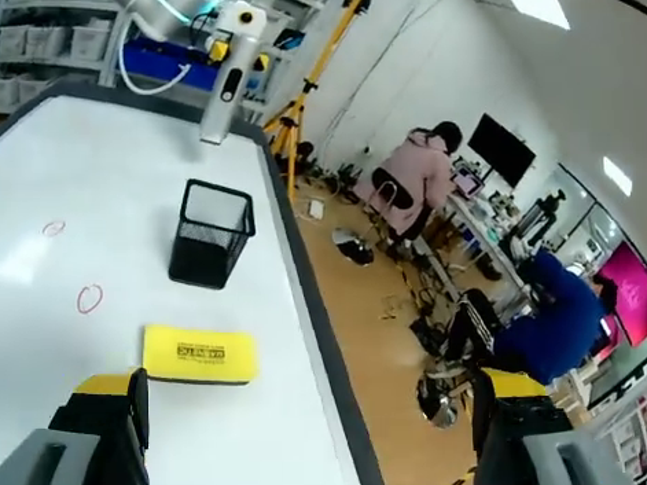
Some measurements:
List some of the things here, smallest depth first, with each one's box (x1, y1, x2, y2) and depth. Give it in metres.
1. yellow whiteboard eraser: [143, 326, 258, 385]; 0.227 m
2. black mesh pen holder: [169, 180, 256, 290]; 0.330 m
3. black chair: [332, 168, 413, 265]; 1.686 m
4. black monitor: [468, 114, 534, 188]; 1.980 m

